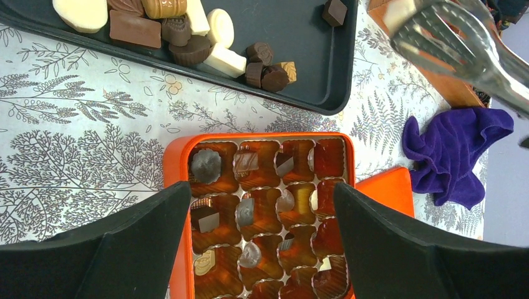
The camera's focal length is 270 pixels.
**Question:** Where does the black tray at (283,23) sit, left or right, with respect to the gripper?
**Answer:** Measured against the claw, the black tray lies right.

**Question:** How far is it, along the gripper's heading, from the fingertips to the orange compartment box at (304,224)? No need to be exact.
**Answer:** Along the tool axis, the orange compartment box at (304,224) sits beyond the tool tip by 4 cm.

**Question:** How far forward is the black tray, measured from the fingertips along where the gripper points? No need to be exact.
**Answer:** Counting only the direction the gripper points, the black tray is ahead of the jaw tips by 23 cm.

**Question:** To center the gripper on the orange compartment box at (304,224), go left or right?
**Answer:** With respect to the fingers, the orange compartment box at (304,224) is located on the right.

